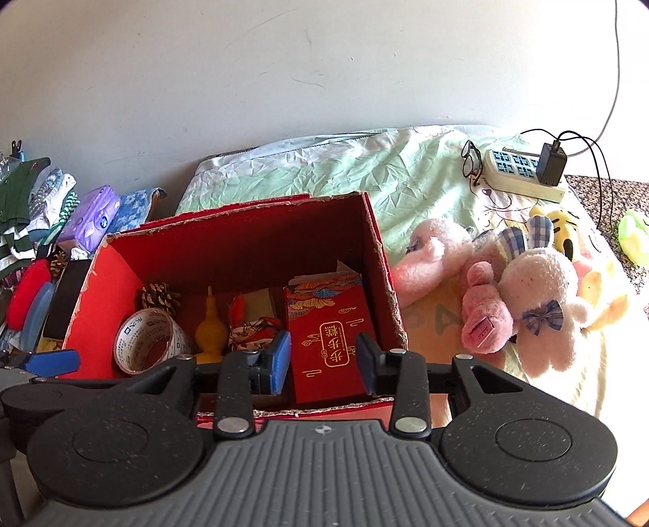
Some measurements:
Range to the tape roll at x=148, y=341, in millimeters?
324 mm
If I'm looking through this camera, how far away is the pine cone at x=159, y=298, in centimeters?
32 cm
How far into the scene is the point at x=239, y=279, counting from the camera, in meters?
0.36 m
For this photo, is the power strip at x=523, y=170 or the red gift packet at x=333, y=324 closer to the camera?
The red gift packet
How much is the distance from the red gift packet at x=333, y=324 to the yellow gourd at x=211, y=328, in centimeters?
13 cm
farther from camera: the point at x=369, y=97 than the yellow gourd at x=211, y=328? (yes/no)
Yes
